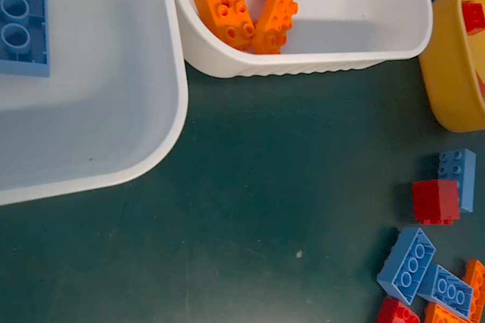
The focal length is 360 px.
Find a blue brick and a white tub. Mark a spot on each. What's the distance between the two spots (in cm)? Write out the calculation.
Blue brick: pixel (399, 277), depth ≈ 33.3 cm
White tub: pixel (363, 20), depth ≈ 36.9 cm
Difference in the image plane ≈ 23.6 cm
Depth difference = 36.9 - 33.3 = 3.6 cm
Distance = sqrt(difference in the image plane^2 + depth difference^2) = sqrt(23.6^2 + 3.6^2) = 23.9 cm
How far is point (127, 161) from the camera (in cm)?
19.2
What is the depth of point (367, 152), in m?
0.355
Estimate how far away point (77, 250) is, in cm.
22.3
